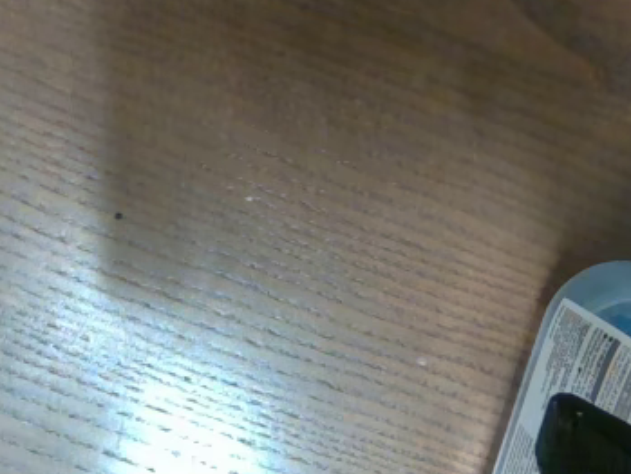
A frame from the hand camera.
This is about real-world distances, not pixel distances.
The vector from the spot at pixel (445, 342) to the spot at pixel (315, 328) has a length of 1.4 inches.
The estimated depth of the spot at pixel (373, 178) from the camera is 6.0 inches.
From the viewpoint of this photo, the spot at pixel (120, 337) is 6.0 inches away.
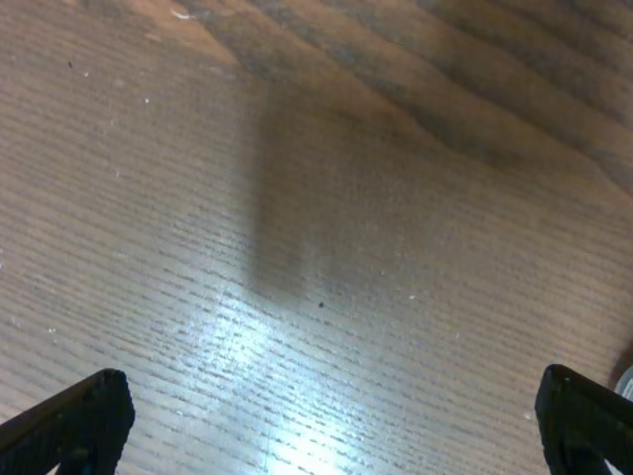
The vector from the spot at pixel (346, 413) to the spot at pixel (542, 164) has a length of 4.7 inches.
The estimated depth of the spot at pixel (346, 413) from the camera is 6.6 inches.
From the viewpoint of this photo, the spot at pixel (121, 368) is 6.7 inches away.
